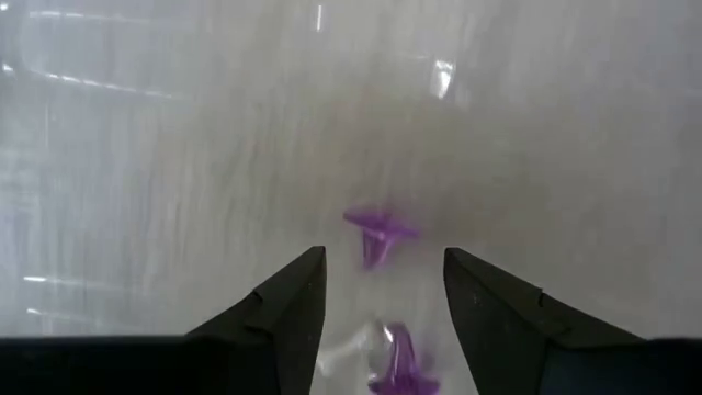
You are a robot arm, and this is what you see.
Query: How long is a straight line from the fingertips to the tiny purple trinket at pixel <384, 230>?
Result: Close to 0.5 inches.
